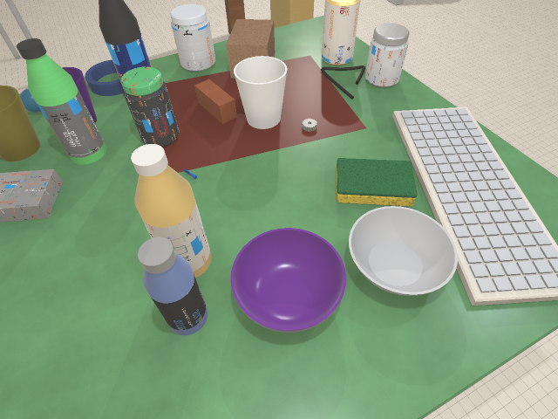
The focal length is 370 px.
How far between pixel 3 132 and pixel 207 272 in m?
0.39

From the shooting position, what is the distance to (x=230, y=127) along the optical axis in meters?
0.65

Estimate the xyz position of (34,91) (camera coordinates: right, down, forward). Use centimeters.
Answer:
(-32.7, -15.8, 49.6)

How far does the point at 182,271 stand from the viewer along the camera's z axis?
13.46 inches

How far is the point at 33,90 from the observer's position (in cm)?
49.6

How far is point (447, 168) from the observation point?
1.787 ft

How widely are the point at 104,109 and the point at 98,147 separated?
0.449ft

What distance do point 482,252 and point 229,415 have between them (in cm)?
34.2

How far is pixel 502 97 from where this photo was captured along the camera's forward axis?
176.9 centimetres

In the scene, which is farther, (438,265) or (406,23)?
(406,23)

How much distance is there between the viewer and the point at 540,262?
1.442 feet

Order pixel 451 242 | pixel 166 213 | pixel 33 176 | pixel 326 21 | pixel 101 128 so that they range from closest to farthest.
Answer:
pixel 166 213
pixel 451 242
pixel 33 176
pixel 101 128
pixel 326 21

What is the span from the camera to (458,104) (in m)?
1.74

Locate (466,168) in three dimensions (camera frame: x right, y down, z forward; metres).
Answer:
(0.275, -0.060, 0.544)

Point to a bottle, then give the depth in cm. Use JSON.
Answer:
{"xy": [61, 104], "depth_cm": 51.3}

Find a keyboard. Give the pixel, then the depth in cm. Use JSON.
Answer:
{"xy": [480, 209], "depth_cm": 49.4}

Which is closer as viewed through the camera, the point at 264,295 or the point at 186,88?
the point at 264,295

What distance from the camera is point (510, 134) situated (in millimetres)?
1591

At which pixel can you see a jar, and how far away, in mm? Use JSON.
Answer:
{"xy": [386, 54], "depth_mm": 659}

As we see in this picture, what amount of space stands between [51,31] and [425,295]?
2.77 m
